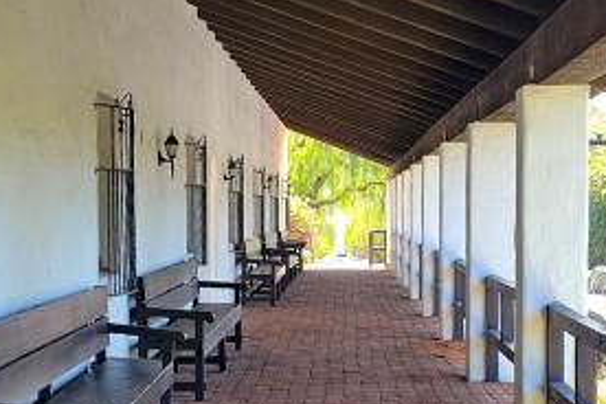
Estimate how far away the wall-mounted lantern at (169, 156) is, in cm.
828.5
